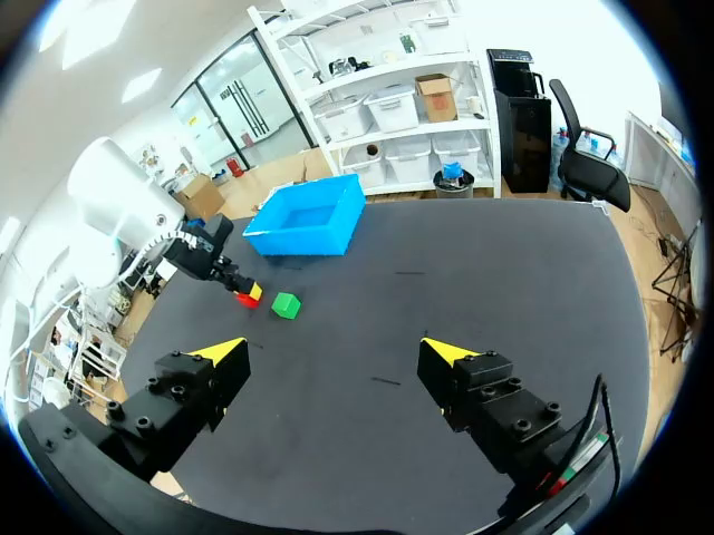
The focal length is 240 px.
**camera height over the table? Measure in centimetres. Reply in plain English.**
It's 27.6 centimeters up.

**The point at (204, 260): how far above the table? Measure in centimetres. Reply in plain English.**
Its height is 14.1 centimeters.

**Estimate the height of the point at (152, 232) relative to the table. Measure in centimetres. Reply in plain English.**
Its height is 23.4 centimeters.

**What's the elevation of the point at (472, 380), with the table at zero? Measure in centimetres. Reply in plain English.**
It's 19.3 centimeters up.

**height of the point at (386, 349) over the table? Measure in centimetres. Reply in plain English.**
It's 0.0 centimeters up.

